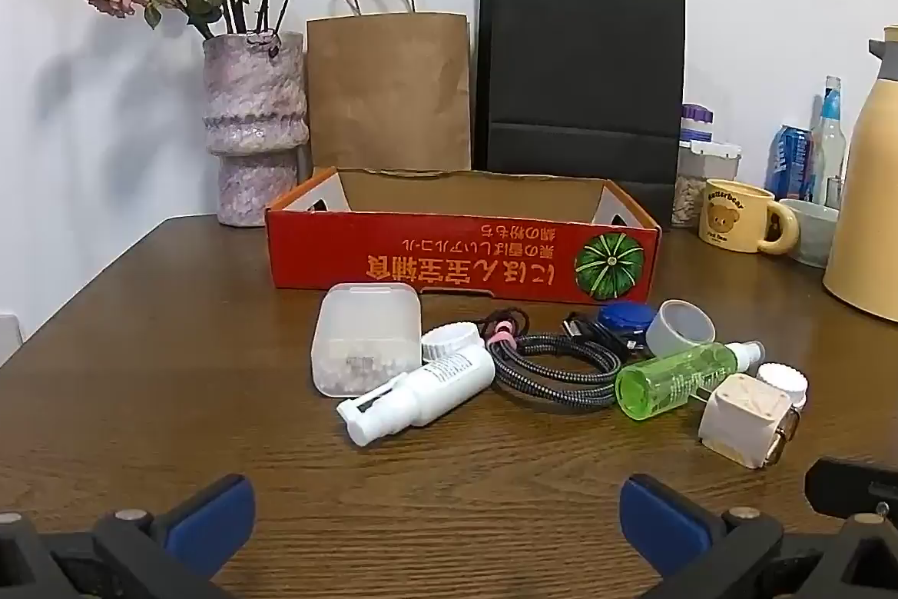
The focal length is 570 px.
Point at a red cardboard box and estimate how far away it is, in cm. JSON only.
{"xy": [464, 263], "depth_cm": 46.7}
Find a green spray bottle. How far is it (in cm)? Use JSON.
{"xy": [680, 374], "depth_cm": 31.3}
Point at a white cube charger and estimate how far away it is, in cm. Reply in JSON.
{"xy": [747, 420], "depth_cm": 27.0}
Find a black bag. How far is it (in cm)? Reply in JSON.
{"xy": [579, 84], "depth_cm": 63.4}
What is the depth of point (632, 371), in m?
0.315
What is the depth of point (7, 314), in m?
0.809
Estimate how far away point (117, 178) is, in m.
0.740
